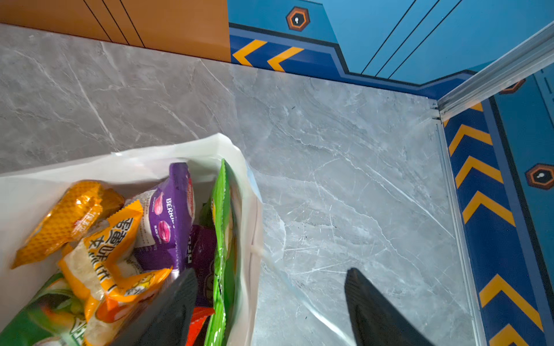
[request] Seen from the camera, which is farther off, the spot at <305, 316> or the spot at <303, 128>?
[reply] the spot at <303, 128>
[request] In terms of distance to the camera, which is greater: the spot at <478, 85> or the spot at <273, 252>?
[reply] the spot at <478, 85>
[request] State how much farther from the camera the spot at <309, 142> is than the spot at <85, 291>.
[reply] 28.7 centimeters
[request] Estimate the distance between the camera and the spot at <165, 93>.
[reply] 41.5 centimeters
